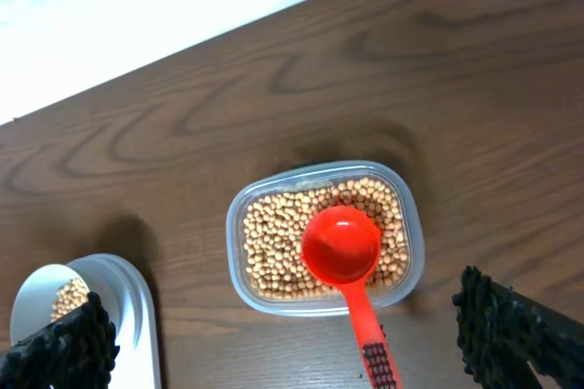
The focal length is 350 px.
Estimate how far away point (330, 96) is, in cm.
38.2
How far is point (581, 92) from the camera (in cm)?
30.4
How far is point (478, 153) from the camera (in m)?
0.324
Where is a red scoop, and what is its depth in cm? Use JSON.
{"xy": [342, 239], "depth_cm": 29.8}
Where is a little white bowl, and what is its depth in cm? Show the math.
Position in the image: (31, 311)
Opposite edges: (11, 336), (64, 266)
Span in the image = √((64 - 11)² + (336 - 266)²) = 88 px
Actual span ≈ 9.4 cm
Distance = focal length · actual span / span in the image = 350 · 9.4 / 88 = 37.4 cm
